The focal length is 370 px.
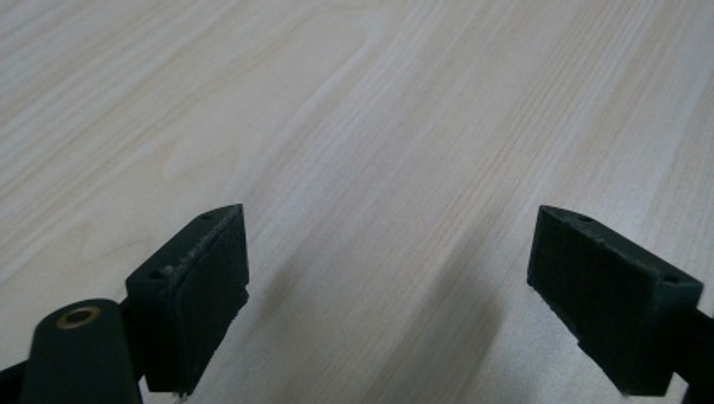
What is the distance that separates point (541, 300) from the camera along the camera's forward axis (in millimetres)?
114

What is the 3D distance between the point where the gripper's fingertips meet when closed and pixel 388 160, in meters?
0.030

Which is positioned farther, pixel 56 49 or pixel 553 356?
pixel 56 49

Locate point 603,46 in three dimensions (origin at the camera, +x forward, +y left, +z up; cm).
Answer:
(15.4, -10.5, 6.6)

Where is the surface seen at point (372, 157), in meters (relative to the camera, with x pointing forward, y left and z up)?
(0.133, -0.006, 0.016)

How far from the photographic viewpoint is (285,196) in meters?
0.127

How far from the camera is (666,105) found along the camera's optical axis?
14.2cm

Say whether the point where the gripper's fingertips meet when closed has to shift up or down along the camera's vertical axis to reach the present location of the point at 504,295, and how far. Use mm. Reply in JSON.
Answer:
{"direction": "down", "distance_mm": 22}

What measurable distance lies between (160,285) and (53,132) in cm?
12.0

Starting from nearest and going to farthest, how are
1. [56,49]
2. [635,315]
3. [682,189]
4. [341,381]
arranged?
[635,315] < [341,381] < [682,189] < [56,49]

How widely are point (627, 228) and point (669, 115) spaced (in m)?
0.055

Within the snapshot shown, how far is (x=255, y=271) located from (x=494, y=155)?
0.093m

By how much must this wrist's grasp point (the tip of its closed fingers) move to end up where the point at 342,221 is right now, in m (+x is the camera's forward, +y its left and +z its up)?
(0.010, 0.014, 0.001)

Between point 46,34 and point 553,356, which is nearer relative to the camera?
point 553,356

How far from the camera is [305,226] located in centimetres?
12.3

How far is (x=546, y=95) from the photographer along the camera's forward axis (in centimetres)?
14.4

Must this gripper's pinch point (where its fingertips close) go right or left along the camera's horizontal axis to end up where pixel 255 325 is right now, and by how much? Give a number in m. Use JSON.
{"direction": "left", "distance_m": 0.041}

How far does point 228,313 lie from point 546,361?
0.299 ft

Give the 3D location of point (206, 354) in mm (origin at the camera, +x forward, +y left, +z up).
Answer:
(72, 30, -30)

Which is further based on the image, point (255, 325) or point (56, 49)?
point (56, 49)

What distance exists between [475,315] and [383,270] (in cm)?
3.2

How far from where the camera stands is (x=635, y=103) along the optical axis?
14.3 centimetres

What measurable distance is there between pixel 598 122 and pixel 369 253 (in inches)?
4.04

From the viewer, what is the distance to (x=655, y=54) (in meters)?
0.152

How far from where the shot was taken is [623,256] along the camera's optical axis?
0.223 ft

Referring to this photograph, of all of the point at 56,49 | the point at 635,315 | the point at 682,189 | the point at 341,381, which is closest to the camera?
the point at 635,315

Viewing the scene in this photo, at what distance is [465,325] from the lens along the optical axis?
11.1 centimetres
